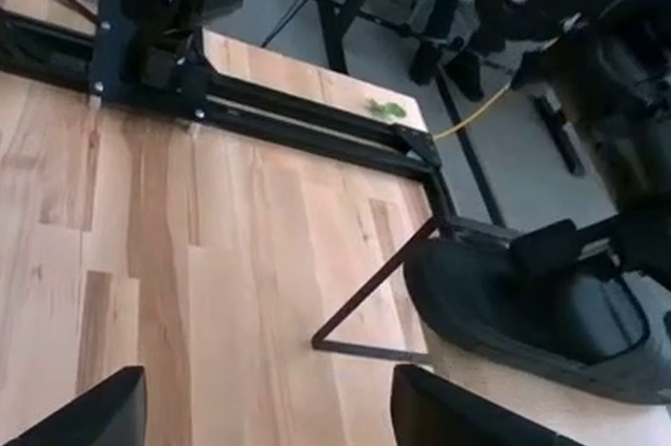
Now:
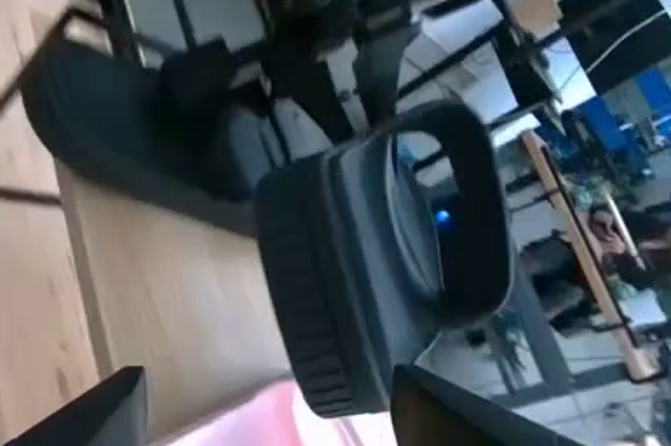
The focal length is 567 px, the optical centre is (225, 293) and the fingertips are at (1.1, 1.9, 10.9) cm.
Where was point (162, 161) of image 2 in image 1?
[517, 329]
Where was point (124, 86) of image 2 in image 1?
[474, 265]
